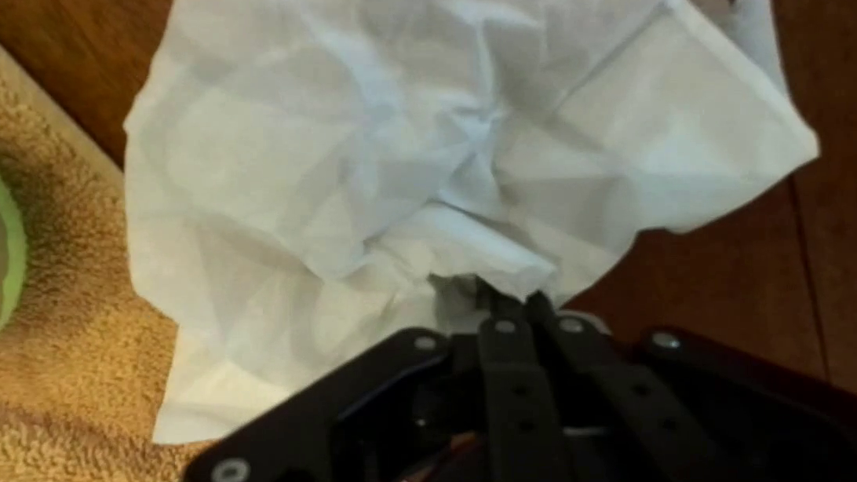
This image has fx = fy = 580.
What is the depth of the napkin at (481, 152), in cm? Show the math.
Physical span: about 15.7 cm
Endpoints: (125, 200), (797, 110)
Span in the image = sqrt((797 - 125)^2 + (200 - 110)^2) = 678 px
Distance = focal length * physical span / span in the image = 580 * 15.7 / 678 = 13.4 cm
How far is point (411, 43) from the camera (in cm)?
12.7
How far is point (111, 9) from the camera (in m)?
0.13
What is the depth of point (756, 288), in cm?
17.5
